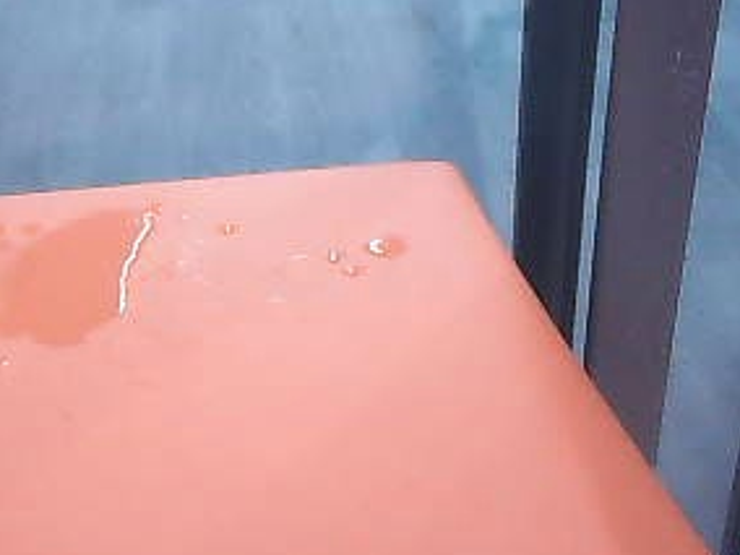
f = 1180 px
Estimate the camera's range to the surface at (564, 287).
Approximately 64.0 centimeters
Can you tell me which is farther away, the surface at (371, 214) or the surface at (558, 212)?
The surface at (558, 212)
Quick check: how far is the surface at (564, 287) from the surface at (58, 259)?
Approximately 29.1 centimeters
